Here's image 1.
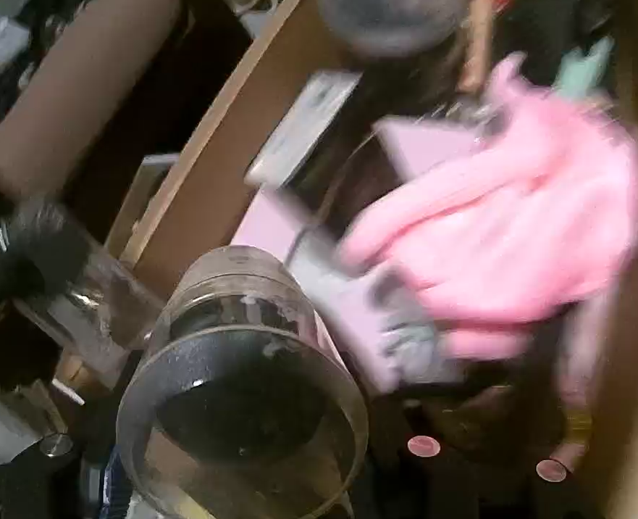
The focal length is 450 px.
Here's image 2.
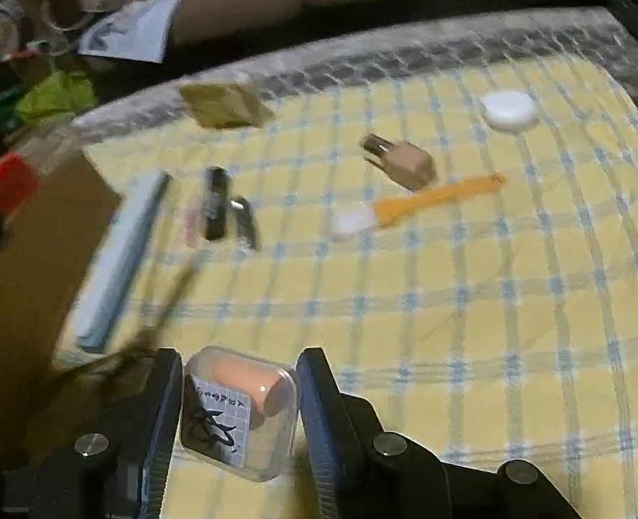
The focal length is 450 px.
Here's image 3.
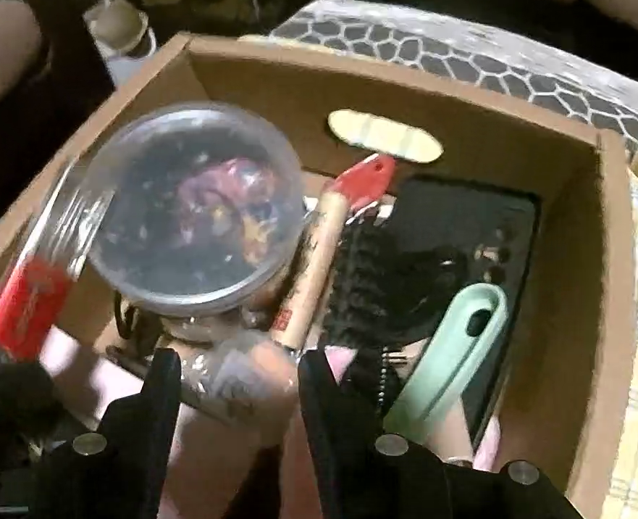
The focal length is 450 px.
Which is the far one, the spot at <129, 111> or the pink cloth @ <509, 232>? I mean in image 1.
the spot at <129, 111>

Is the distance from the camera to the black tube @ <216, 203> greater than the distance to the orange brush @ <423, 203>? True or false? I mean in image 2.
true

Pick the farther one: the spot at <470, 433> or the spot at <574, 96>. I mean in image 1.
the spot at <574, 96>

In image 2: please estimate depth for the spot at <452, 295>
0.239 m

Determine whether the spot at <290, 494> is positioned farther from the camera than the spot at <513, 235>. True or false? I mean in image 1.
false

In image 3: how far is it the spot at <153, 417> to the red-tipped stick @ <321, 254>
0.115 m

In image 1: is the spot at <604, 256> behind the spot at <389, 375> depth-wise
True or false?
false

